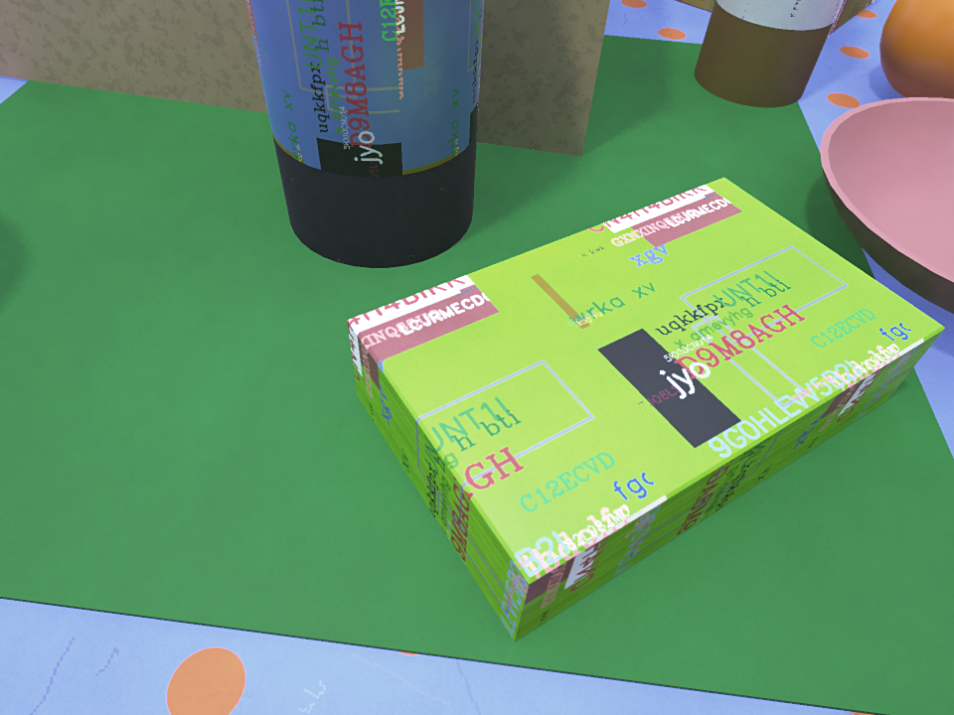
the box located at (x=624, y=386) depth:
0.173 m
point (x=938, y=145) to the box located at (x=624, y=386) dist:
0.235 m
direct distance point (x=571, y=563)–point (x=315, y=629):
0.067 m
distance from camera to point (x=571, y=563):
0.145 m
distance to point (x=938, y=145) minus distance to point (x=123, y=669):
0.143 m
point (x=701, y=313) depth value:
0.193 m
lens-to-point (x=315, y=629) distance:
0.163 m
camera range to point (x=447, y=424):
0.162 m
